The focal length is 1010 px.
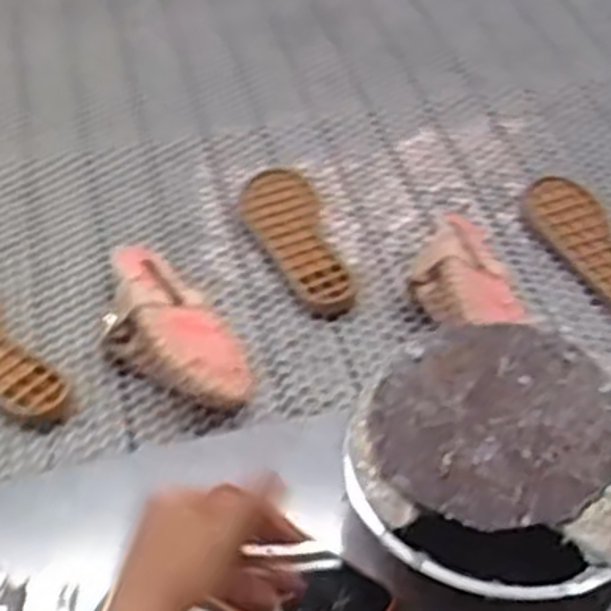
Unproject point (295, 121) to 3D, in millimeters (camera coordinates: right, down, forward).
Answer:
(-10, -209, 1161)

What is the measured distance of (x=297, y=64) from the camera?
1.241 meters

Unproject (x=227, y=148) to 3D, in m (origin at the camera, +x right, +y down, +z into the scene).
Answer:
(-0.085, -0.172, 1.122)

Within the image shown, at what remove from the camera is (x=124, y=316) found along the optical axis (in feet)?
2.868

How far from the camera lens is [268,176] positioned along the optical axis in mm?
1077

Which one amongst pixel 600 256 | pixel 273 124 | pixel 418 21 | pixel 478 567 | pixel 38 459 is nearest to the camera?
pixel 478 567

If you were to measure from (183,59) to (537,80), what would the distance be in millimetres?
427

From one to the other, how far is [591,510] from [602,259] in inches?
14.33

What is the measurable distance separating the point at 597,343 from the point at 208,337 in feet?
1.131

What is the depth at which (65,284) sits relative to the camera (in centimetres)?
97.0

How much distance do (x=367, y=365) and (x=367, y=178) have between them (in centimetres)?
27.7

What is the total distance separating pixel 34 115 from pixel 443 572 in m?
0.769

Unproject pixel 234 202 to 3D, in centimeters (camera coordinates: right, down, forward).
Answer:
(-7.4, -10.7, 105.6)

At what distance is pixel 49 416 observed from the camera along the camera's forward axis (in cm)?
83.4

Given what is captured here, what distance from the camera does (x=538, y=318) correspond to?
2.983 ft

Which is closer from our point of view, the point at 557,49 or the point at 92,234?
the point at 92,234

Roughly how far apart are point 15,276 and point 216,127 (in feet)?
1.007

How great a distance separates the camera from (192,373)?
0.810 m

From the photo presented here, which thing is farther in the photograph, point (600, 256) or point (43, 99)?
point (43, 99)

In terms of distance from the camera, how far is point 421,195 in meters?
1.058

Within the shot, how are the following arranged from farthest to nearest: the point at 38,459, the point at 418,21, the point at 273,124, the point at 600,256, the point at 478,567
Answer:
the point at 418,21 → the point at 273,124 → the point at 600,256 → the point at 38,459 → the point at 478,567

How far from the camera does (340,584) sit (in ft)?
2.257

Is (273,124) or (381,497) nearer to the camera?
(381,497)
